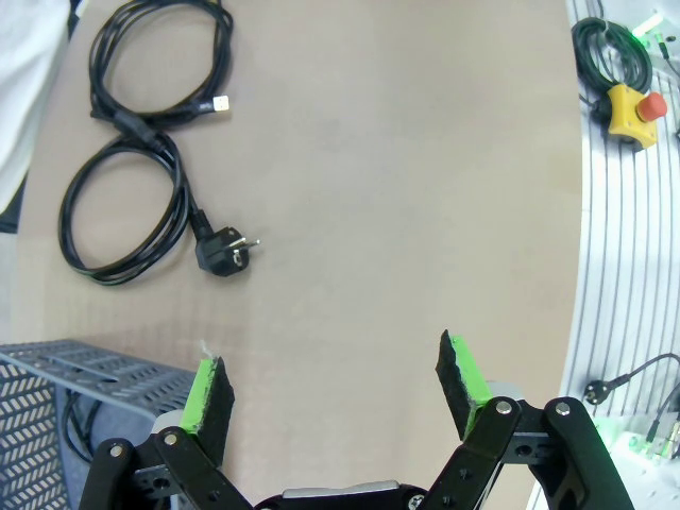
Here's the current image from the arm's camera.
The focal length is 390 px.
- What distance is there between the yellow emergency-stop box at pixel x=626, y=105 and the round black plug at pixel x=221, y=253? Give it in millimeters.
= 551
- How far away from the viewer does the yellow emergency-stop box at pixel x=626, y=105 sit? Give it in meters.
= 0.405
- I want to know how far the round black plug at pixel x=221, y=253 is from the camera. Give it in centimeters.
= 29.4
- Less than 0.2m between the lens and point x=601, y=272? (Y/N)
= N
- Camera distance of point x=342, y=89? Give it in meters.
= 0.328
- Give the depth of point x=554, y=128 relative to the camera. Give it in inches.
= 12.7
